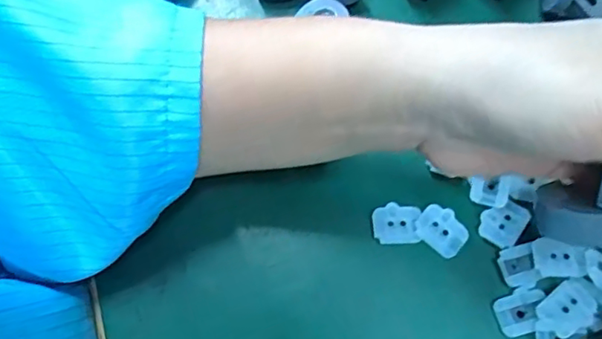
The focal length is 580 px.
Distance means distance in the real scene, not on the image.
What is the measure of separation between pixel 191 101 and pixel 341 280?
0.110m

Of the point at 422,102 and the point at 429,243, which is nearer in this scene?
the point at 422,102

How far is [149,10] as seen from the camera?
21.3cm

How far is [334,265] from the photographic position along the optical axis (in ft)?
0.852

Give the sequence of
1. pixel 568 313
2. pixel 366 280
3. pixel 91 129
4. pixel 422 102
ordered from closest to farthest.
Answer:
pixel 422 102, pixel 91 129, pixel 568 313, pixel 366 280

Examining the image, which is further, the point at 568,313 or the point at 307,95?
the point at 568,313

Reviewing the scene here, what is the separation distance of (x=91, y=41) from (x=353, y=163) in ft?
0.405

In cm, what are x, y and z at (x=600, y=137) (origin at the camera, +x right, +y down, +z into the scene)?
(8.3, -0.9, 15.9)

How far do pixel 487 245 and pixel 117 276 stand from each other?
16.1 centimetres

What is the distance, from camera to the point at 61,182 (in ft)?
0.720

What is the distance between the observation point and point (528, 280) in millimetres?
238

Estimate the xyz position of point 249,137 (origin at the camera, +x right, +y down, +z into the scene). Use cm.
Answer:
(-1.9, -1.1, 20.9)

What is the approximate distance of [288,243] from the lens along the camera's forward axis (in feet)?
0.852

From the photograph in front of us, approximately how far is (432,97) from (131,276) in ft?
0.503

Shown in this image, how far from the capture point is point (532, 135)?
0.166m

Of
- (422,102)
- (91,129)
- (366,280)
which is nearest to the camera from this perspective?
(422,102)

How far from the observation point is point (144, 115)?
20.1 centimetres

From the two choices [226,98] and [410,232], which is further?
[410,232]

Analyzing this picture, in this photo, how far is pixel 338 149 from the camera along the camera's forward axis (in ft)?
0.701

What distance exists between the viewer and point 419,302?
0.839 feet

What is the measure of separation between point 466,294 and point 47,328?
170 millimetres

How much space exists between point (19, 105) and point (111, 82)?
0.134 feet

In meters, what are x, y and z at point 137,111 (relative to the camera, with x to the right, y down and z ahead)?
(-0.057, -0.020, 0.200)
